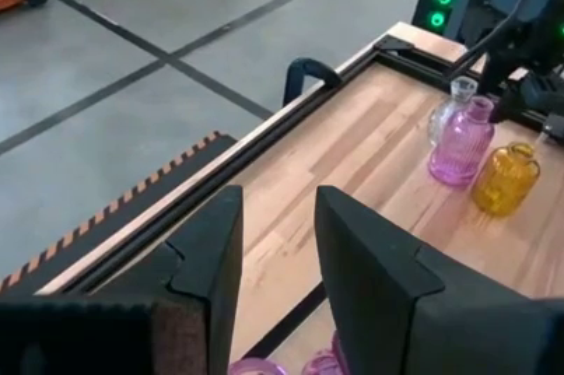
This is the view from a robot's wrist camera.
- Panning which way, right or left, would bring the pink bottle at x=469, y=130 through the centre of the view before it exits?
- right
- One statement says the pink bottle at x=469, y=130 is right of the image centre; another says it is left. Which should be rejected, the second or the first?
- the second
